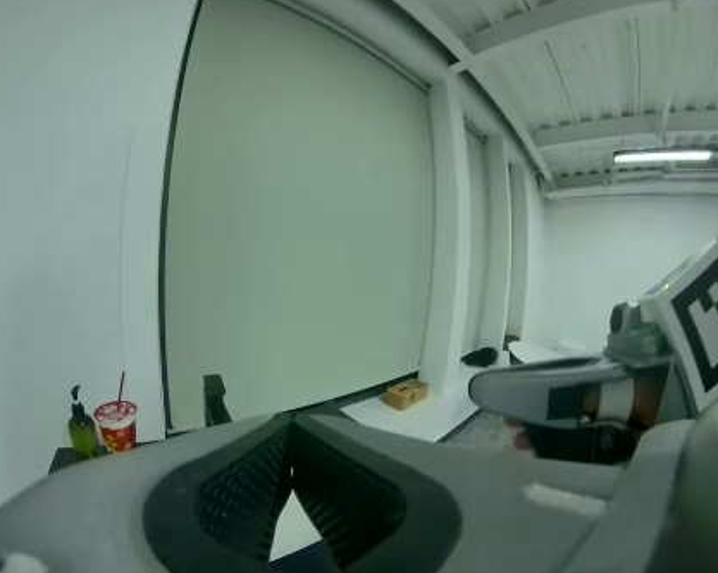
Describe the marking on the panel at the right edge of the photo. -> A black-and-white square marker pattern
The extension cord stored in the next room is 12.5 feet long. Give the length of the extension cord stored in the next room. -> The extension cord is 12.5 feet long.
Hey, which is nearer the camera, the surface at <410, 312> or the surface at <167, 66>? Tell me briefly. -> That's the surface at <167, 66>.
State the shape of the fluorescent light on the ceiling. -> The light is a long, thin, straight bar.
checking depth order, the surface at <457, 258> or the surface at <334, 403> nearer the camera? Tell me briefly. -> The surface at <334, 403> is closer to the camera.
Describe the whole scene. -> A wrist or hand-held camera looks past dark gripper fingers into a white room with large pale panels along the wall and a beamed ceiling. A pump bottle and a patterned cup with a straw stand at the left, and a small brown box rests on a white surface farther back. Part of a mechanical device with a marker panel is at the right.
